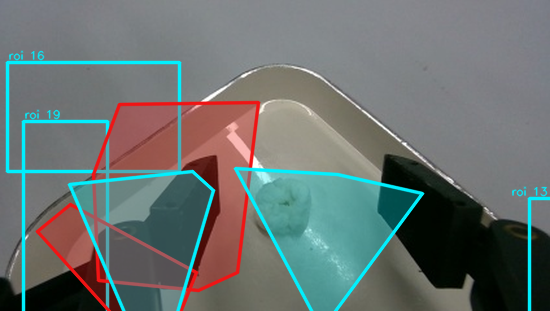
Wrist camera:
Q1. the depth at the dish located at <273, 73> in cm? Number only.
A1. 13.5

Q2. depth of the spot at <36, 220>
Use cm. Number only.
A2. 10.9

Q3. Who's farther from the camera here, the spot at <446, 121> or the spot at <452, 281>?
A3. spot at <446, 121>

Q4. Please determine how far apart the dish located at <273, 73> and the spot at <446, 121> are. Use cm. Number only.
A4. 8.7

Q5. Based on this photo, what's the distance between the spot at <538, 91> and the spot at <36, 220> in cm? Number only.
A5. 23.2

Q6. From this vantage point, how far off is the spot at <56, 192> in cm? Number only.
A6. 13.5

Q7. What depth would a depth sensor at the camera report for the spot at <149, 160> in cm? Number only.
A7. 12.6

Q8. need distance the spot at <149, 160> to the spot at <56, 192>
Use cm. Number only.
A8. 5.3

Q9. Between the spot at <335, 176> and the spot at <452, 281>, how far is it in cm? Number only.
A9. 6.3

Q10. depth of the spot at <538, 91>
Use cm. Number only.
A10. 13.8

